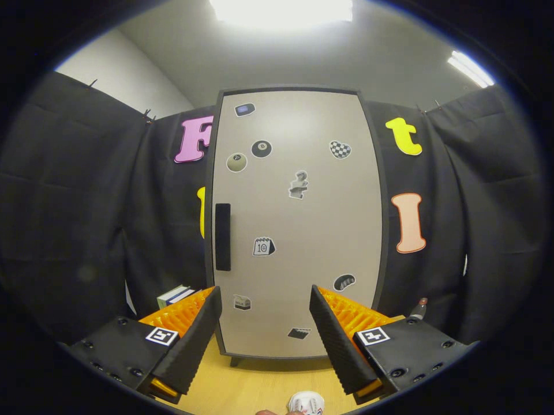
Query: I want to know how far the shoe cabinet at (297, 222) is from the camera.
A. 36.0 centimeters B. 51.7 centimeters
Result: A. 36.0 centimeters
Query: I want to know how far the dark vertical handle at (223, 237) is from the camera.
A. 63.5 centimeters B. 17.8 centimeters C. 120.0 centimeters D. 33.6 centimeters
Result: D. 33.6 centimeters
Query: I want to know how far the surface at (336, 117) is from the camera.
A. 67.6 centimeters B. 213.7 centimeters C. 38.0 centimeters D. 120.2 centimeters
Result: C. 38.0 centimeters
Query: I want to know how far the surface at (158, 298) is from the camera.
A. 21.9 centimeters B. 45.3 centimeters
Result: B. 45.3 centimeters
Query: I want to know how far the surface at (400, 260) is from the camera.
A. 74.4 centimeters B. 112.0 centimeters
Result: A. 74.4 centimeters
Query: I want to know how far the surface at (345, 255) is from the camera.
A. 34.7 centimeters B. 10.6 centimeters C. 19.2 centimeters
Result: A. 34.7 centimeters
